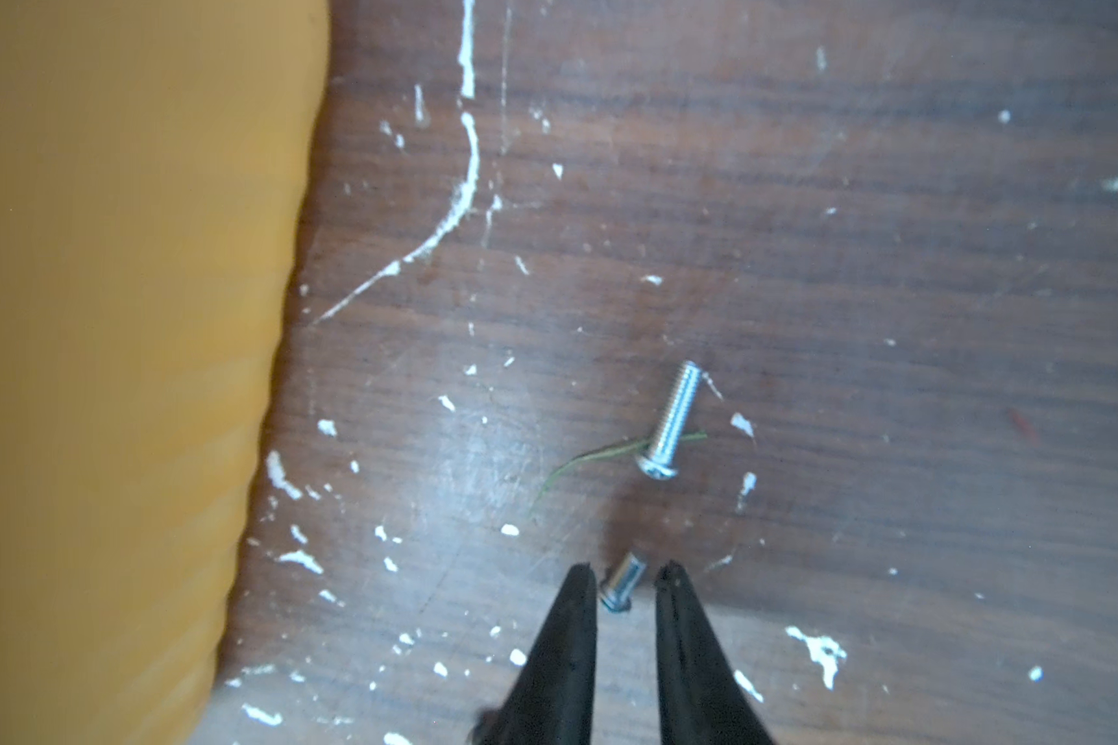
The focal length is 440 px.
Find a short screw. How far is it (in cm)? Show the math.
Location: (618, 586)
Edge pixels: (609, 610), (633, 554)
Size in the image = √((633 - 609)² + (610 - 554)²) = 61 px
Actual size ≈ 1.3 cm
Distance from the camera = focal length × actual size / size in the image = 440 × 1.3 / 61 = 9.4 cm
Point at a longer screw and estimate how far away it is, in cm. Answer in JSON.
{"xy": [670, 426], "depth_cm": 9.2}
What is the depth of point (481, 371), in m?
0.098
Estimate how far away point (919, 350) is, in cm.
8.9
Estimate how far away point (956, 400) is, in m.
0.091
